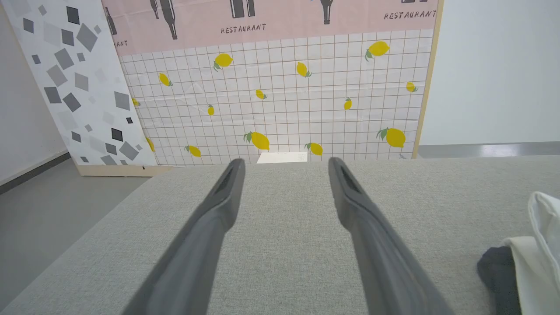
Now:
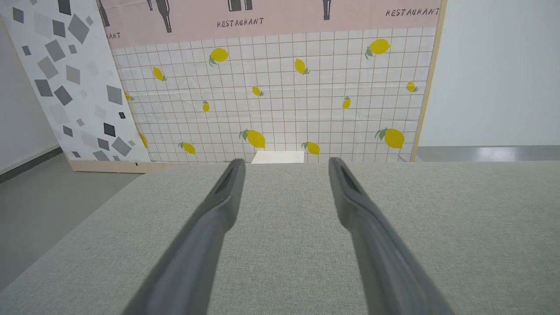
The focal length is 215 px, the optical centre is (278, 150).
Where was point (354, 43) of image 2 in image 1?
[354, 46]
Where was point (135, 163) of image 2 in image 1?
[142, 167]
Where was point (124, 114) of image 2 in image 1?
[131, 119]
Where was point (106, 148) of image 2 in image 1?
[114, 152]
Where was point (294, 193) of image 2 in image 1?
[300, 189]
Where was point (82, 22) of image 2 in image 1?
[91, 30]
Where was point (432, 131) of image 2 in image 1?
[433, 129]
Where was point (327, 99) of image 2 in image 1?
[328, 100]
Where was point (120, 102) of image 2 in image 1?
[127, 108]
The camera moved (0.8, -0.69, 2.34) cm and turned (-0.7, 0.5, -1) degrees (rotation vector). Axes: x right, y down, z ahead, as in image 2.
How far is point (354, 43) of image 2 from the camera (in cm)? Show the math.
Match in image 1: (354, 46)
Lens distortion: small
Without the rotation = (354, 46) rotated by (0.7, -0.5, 1) degrees = (354, 44)
Shift in y = 44 - 43 = 1 px, too small to triangulate
Depth by eye: about 77.9 cm
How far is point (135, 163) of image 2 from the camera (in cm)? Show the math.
Match in image 1: (142, 167)
Lens distortion: small
Without the rotation = (142, 167) rotated by (0.7, -0.5, 1) degrees = (139, 162)
Shift in x = 139 - 135 = 4 px, too small to triangulate
Depth by eye: about 116.8 cm
